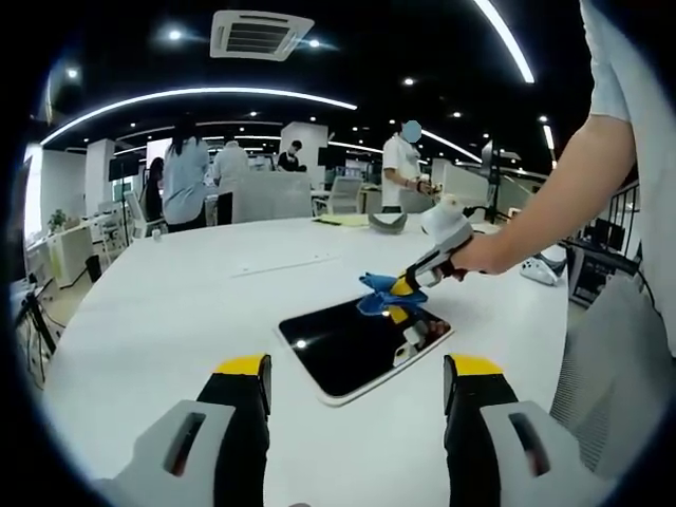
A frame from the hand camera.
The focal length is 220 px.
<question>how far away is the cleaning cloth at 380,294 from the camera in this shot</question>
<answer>39.9cm.</answer>
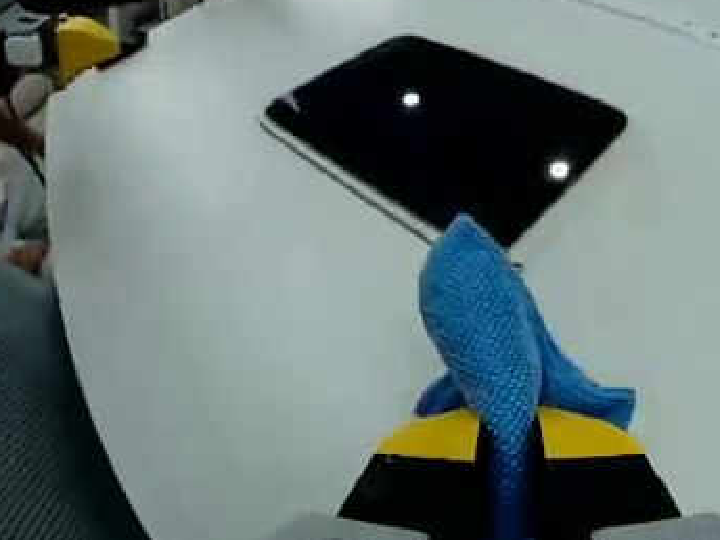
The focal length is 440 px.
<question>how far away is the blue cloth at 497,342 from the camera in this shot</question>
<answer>10.6cm.</answer>
